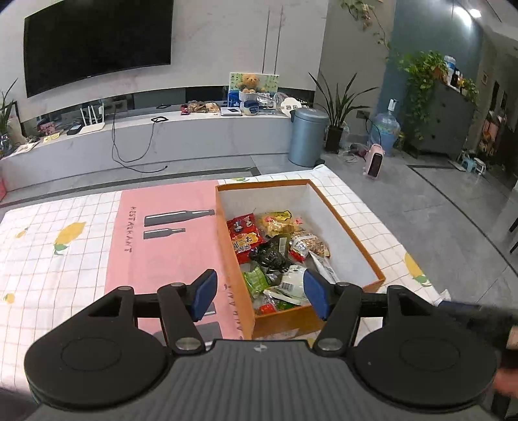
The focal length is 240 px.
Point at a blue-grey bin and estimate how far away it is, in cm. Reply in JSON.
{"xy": [310, 123], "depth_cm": 149.9}
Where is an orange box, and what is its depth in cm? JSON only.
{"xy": [353, 265], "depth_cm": 39.9}
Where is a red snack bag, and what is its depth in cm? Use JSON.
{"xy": [245, 235], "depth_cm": 47.5}
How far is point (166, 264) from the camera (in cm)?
44.4
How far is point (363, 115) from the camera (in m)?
2.089
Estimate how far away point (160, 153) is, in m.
1.536
